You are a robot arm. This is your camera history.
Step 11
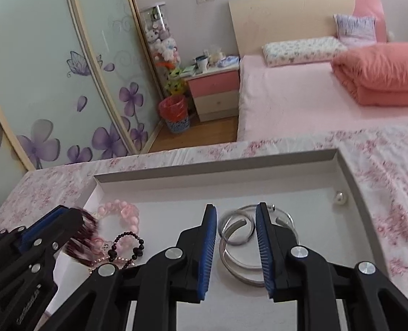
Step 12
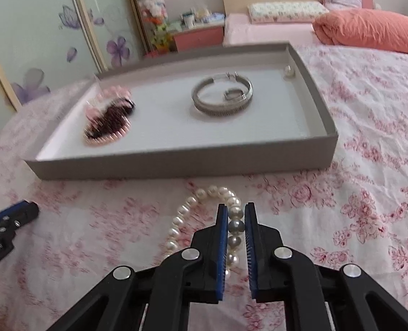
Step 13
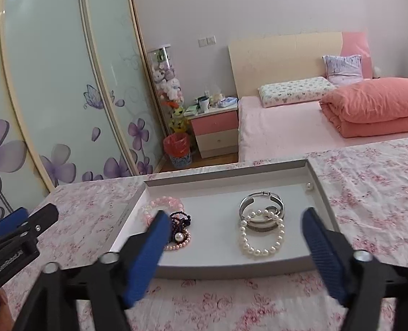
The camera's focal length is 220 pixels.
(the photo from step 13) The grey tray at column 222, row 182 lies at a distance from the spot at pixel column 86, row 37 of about 159.9 cm.
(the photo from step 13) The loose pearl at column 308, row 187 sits 33.8 cm from the camera.
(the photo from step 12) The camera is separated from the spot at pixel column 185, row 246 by 14.4 cm.
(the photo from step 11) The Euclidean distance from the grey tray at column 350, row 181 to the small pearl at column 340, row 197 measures 1.9 cm.
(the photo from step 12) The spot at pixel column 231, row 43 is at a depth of 120.5 cm.
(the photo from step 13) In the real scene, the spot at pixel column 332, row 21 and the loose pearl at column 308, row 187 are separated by 228.4 cm, point to point.
